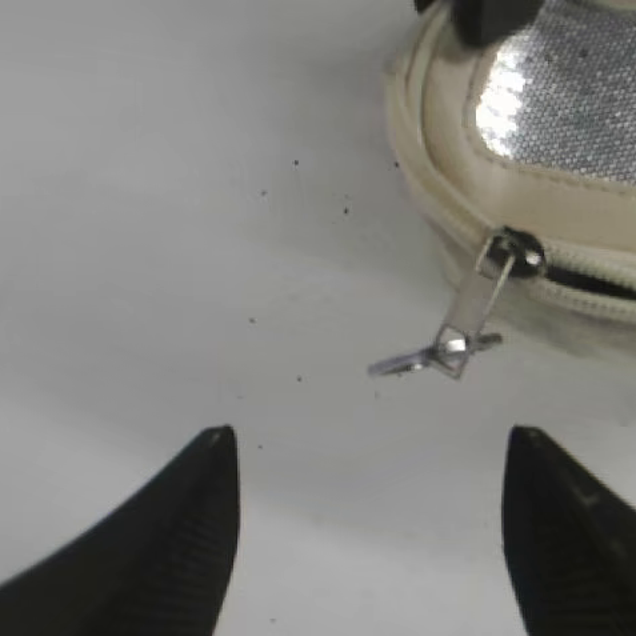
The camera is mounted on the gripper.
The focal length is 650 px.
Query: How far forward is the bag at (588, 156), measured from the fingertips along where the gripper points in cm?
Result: I'd say 3.4 cm.
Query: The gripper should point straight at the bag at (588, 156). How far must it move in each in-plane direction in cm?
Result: Slide 4.5 cm right and 5.2 cm up.
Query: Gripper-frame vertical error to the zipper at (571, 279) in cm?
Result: About 2.9 cm up.
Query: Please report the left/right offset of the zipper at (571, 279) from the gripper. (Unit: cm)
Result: I'd say 4.1 cm right.
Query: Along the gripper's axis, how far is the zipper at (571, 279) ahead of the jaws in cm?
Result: About 2.4 cm along the axis.
